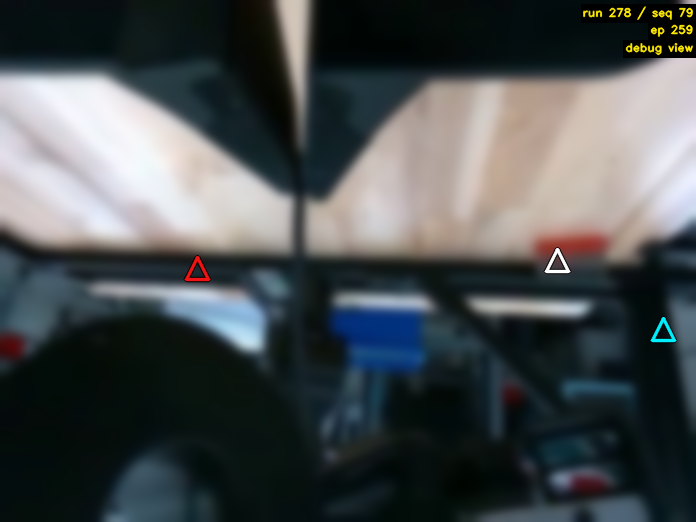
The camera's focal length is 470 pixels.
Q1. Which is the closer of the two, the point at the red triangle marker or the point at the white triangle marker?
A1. The point at the white triangle marker

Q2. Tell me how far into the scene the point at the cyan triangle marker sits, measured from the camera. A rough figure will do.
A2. Roughly 46 cm

